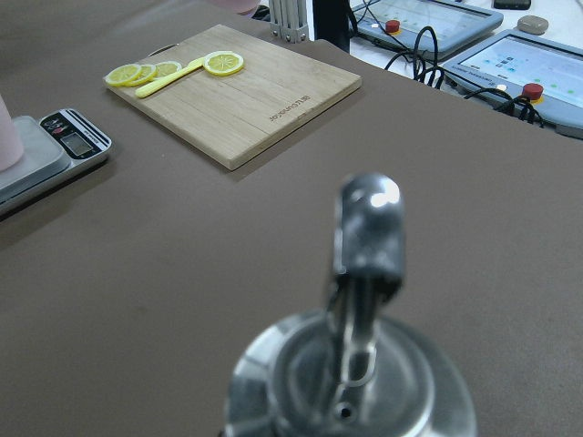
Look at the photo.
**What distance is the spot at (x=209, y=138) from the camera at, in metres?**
~0.518 m.

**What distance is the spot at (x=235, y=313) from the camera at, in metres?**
~0.362 m.

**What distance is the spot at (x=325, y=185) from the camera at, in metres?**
~0.463 m.

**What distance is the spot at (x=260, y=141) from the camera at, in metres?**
~0.504 m.

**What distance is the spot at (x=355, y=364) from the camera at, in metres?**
~0.158 m.

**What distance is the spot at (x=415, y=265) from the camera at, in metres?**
~0.378 m.

